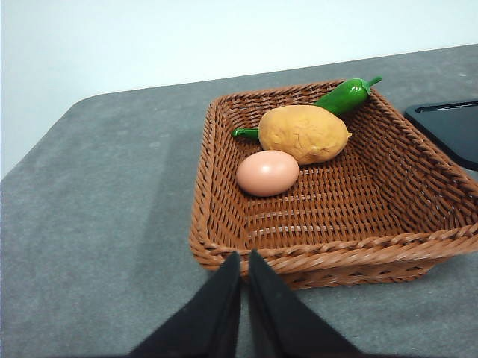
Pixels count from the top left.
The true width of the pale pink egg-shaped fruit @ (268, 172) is 2 in.
